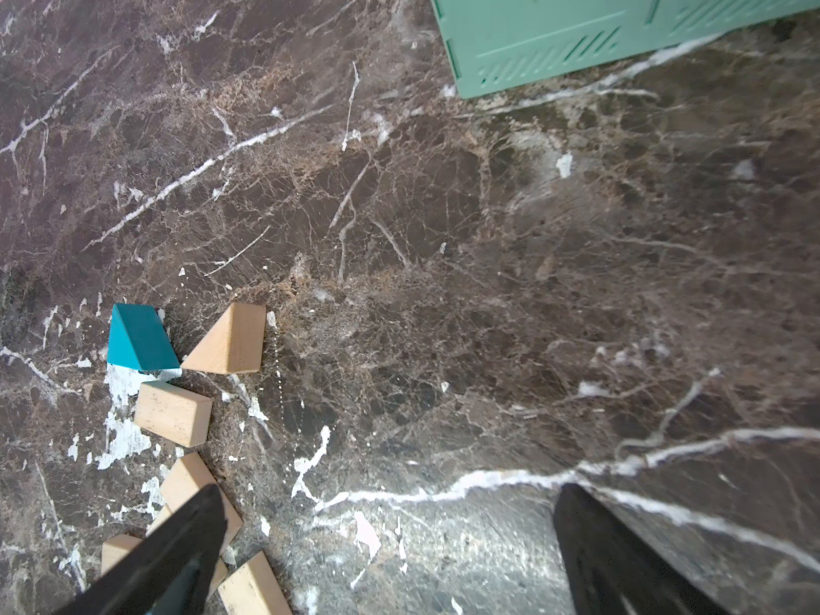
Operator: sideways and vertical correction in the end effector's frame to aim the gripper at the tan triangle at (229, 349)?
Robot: Left by 96 millimeters and down by 24 millimeters.
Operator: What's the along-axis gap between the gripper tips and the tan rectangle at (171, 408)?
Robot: ~121 millimeters.
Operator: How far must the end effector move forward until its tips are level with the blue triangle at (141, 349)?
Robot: ~140 millimeters.
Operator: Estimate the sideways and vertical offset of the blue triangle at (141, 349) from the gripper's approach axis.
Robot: Left by 175 millimeters and down by 43 millimeters.
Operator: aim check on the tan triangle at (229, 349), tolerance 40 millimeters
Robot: No.
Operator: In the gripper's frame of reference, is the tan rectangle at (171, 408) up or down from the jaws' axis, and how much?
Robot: Down by 76 millimeters.
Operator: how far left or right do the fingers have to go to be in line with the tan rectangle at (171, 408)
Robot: Left by 152 millimeters.
